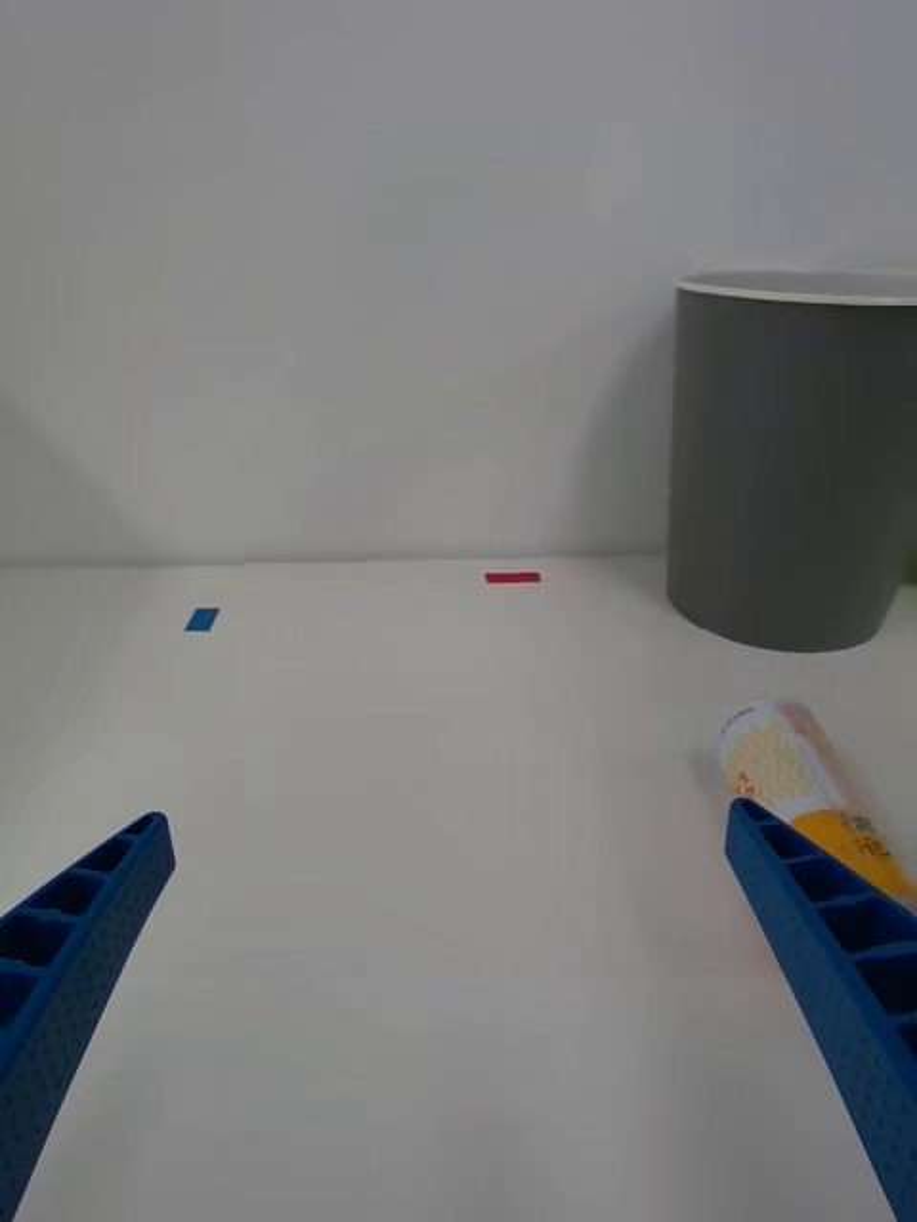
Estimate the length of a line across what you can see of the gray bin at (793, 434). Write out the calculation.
True size ≈ 28.3 cm
Edge pixels: (786, 650), (800, 274)
Size in pixels = √((800 - 786)² + (650 - 274)²) = 376 px
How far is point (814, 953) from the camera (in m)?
0.103
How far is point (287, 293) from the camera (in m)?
0.554
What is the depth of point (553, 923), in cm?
32.3
